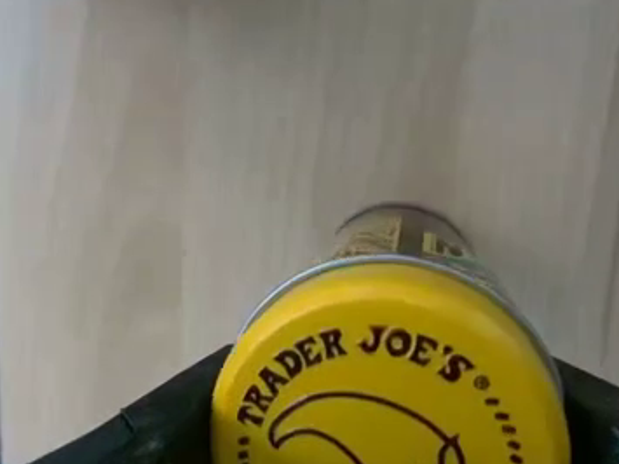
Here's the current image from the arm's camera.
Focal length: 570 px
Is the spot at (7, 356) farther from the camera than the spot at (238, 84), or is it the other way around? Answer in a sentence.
That's the spot at (7, 356).
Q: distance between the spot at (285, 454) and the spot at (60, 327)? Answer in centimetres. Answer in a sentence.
It comes to 14.6 cm.
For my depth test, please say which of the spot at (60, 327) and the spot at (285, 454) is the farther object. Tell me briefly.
Probably the spot at (60, 327).
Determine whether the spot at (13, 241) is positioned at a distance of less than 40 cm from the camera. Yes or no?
yes
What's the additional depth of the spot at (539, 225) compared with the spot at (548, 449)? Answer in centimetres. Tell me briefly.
Close to 9.5 cm.
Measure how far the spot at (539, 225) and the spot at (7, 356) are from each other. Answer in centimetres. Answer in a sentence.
I'd say 18.3 cm.
